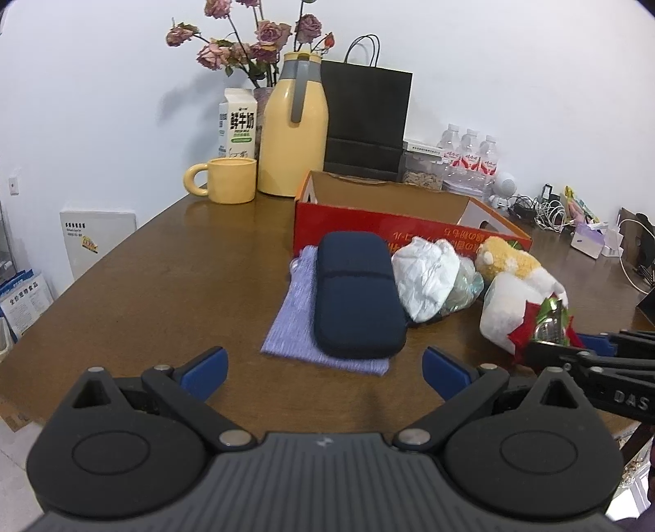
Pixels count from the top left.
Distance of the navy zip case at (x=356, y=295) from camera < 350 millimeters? yes
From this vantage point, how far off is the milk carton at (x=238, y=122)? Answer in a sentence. The depth at the milk carton at (x=238, y=122) is 618 millimeters.
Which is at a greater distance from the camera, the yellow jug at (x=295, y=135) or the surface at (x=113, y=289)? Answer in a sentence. Seen from the camera, of the yellow jug at (x=295, y=135) and the surface at (x=113, y=289) the further one is the yellow jug at (x=295, y=135).
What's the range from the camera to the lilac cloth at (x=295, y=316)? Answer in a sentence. Measured from the camera, the lilac cloth at (x=295, y=316) is 262 millimeters away.
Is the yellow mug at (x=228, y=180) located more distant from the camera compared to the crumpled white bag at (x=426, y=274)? yes
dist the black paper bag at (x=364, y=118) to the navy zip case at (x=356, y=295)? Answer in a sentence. The distance of the black paper bag at (x=364, y=118) from the navy zip case at (x=356, y=295) is about 581 millimeters.
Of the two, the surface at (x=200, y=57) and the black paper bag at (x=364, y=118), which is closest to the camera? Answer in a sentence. Of the surface at (x=200, y=57) and the black paper bag at (x=364, y=118), the shallower in depth is the surface at (x=200, y=57).
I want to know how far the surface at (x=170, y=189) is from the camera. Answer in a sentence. Along the camera's viewing axis, the surface at (x=170, y=189) is 863 millimeters out.
